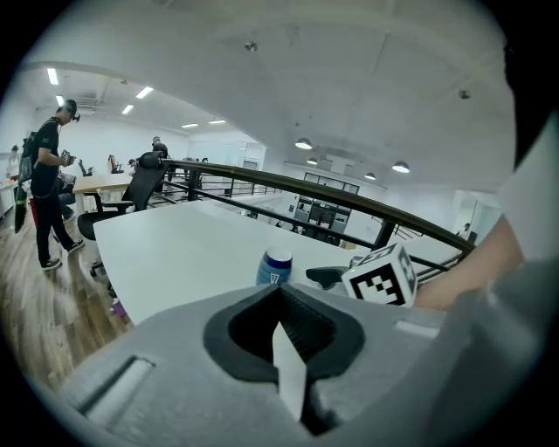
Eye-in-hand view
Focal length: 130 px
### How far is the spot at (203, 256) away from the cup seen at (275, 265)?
About 21.9 cm

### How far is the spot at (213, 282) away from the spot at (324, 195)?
About 59.8 cm

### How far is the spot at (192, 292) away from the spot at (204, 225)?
About 32.8 cm

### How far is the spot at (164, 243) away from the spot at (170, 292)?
About 19.5 cm

